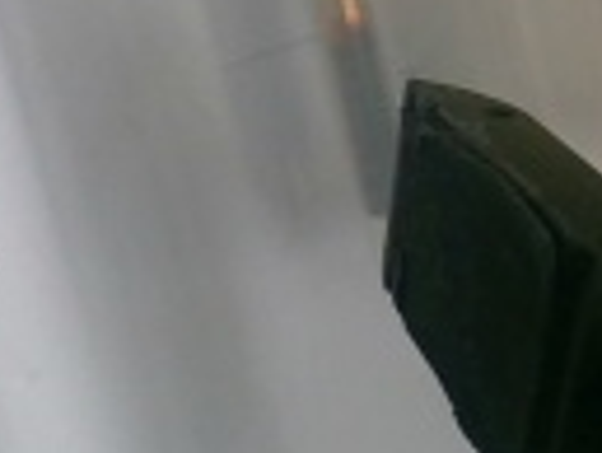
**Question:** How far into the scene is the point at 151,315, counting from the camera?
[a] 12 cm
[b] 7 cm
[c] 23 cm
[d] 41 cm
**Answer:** c

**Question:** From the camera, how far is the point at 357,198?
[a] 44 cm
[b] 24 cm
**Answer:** b

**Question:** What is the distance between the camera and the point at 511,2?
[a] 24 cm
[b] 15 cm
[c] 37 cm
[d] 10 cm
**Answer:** a

